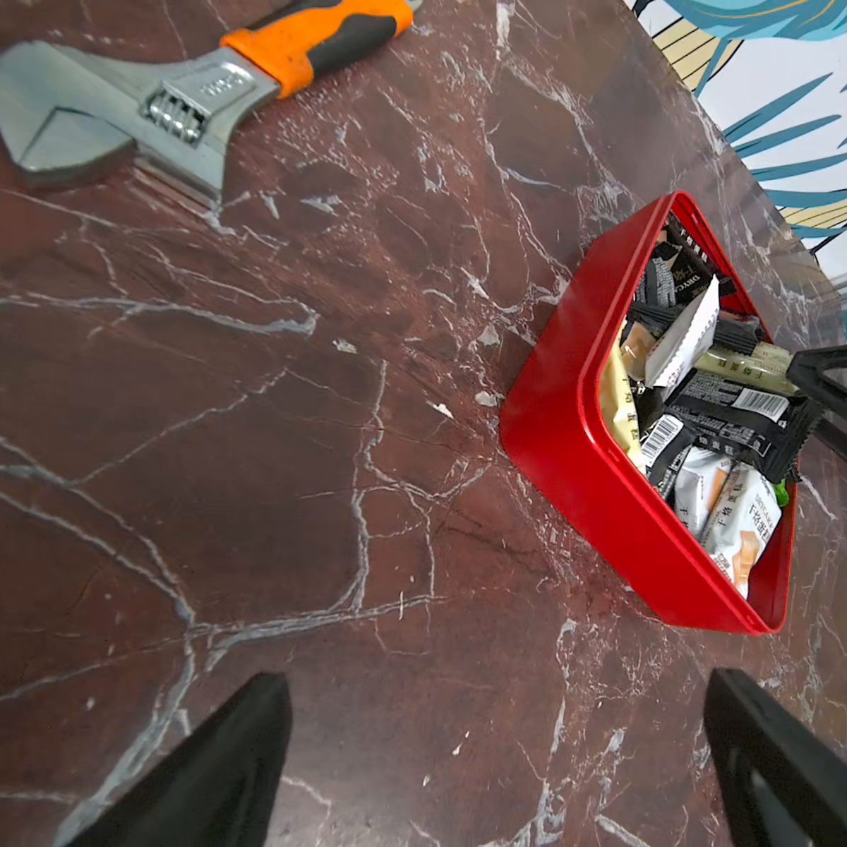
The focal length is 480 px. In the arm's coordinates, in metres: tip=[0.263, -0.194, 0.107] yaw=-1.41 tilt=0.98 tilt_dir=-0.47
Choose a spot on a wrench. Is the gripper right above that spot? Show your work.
Wrench: pixel (85, 110)
Going straight down, the gripper lands at: (313, 636)
Offset right in the image: about -0.085 m
Offset up in the image: about 0.142 m
Image right, in the arm's axes = (cos(yaw), sin(yaw)) = (cos(-1.41), sin(-1.41)) = (0.160, -0.987)
Image up, in the arm's axes = (-sin(yaw), cos(yaw)) = (0.987, 0.160)
Move = offset right * image right + offset up * image up = -0.085 * (0.160, -0.987) + 0.142 * (0.987, 0.160) = (0.127, 0.107) m
New position = tip + move = (0.263, -0.194) + (0.127, 0.107) = (0.390, -0.087) m
Length of the move = sqrt(0.127^2 + 0.107^2) = 0.166 m
Lined up (within 0.02 m)? 0.166 >= 0.02, so no
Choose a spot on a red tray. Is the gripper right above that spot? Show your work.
Red tray: pixel (556, 436)
Going straight down, the gripper lands at: (313, 636)
Offset right in the image: about 0.084 m
Offset up in the image: about 0.072 m
Image right, in the arm's axes = (cos(yaw), sin(yaw)) = (cos(-1.41), sin(-1.41)) = (0.160, -0.987)
Image up, in the arm's axes = (-sin(yaw), cos(yaw)) = (0.987, 0.160)
Move = offset right * image right + offset up * image up = 0.084 * (0.160, -0.987) + 0.072 * (0.987, 0.160) = (0.085, -0.071) m
New position = tip + move = (0.263, -0.194) + (0.085, -0.071) = (0.348, -0.265) m
Length of the move = sqrt(0.085^2 + (-0.071)^2) = 0.111 m
Lined up (within 0.02 m)? 0.111 >= 0.02, so no
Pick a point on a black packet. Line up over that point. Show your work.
Black packet: pixel (716, 404)
Going straight down, the gripper lands at: (313, 636)
Offset right in the image: about 0.206 m
Offset up in the image: about 0.106 m
Image right, in the arm's axes = (cos(yaw), sin(yaw)) = (cos(-1.41), sin(-1.41)) = (0.160, -0.987)
Image up, in the arm's axes = (-sin(yaw), cos(yaw)) = (0.987, 0.160)
Move = offset right * image right + offset up * image up = 0.206 * (0.160, -0.987) + 0.106 * (0.987, 0.160) = (0.138, -0.186) m
New position = tip + move = (0.263, -0.194) + (0.138, -0.186) = (0.401, -0.380) m
Length of the move = sqrt(0.138^2 + (-0.186)^2) = 0.232 m
Lined up already (within 0.02 m)? 0.232 >= 0.02, so no
